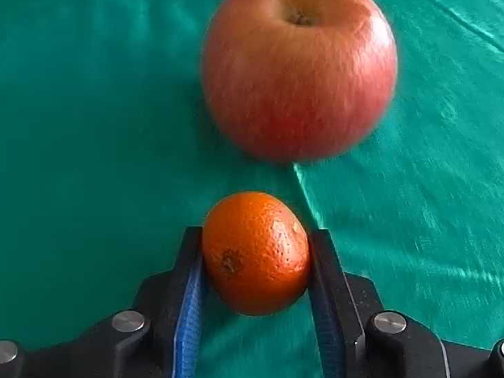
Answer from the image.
- the orange near (x=253, y=240) grasp width: 3cm
- line length the orange near (x=253, y=240) to the large red fruit near (x=299, y=51): 5cm
- the orange near (x=253, y=240) depth (from camera): 10cm
